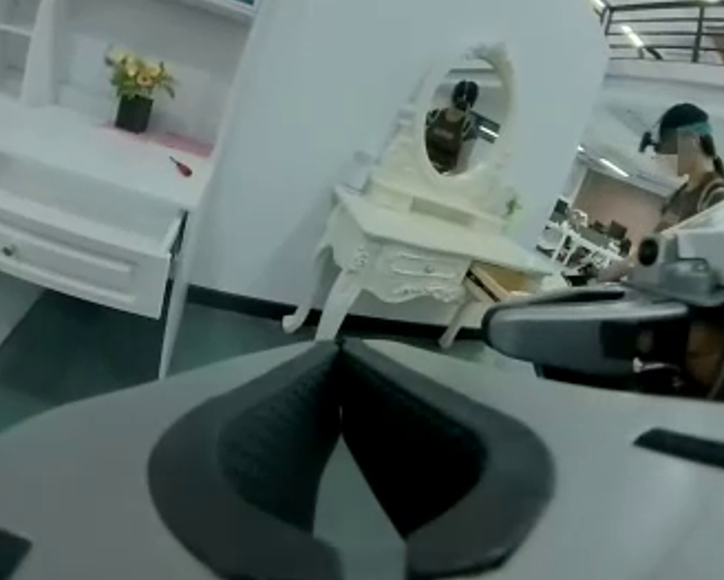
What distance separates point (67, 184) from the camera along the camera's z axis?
0.59 m

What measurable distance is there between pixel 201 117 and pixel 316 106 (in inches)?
18.52

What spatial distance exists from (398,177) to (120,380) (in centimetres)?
138.3

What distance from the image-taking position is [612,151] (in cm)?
431.4

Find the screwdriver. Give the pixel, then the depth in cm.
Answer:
[179, 168], 84.7 cm

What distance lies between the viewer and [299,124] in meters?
1.21

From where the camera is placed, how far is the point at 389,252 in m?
1.13

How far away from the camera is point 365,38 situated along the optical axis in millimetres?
1078

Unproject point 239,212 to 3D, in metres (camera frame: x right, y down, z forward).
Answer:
(-0.531, -0.317, 1.354)

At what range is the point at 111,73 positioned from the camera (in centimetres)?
86.9

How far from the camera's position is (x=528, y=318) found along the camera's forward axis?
0.531ft

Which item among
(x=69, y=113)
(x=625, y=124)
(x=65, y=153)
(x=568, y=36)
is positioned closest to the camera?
(x=65, y=153)

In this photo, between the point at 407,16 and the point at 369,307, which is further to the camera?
the point at 369,307

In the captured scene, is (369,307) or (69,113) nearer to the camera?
(69,113)

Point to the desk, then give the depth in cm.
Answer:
[43,159], 53.7 cm

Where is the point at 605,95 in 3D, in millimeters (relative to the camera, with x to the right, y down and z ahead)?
(3548, -2467, 3583)

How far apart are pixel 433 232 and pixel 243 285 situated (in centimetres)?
91.9

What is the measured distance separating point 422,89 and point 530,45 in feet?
2.31

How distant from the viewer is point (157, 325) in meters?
1.34
